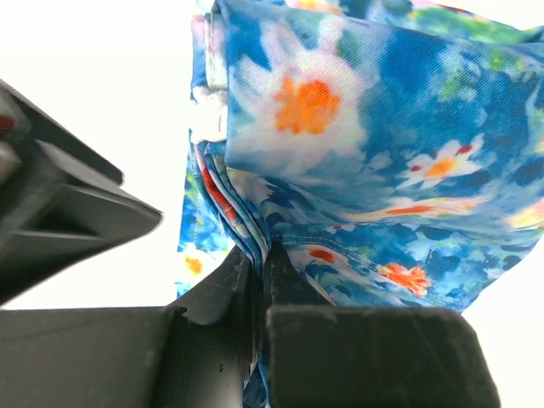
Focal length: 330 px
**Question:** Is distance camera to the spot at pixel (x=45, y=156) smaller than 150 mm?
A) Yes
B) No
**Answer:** A

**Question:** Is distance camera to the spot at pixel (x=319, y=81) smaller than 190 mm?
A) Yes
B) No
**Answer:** A

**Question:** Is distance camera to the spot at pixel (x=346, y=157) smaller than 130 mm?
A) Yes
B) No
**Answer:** A

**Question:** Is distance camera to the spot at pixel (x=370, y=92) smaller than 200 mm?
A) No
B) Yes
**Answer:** B

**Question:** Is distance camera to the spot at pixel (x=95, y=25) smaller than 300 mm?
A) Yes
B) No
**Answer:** A

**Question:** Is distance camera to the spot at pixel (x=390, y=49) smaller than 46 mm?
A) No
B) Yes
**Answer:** A

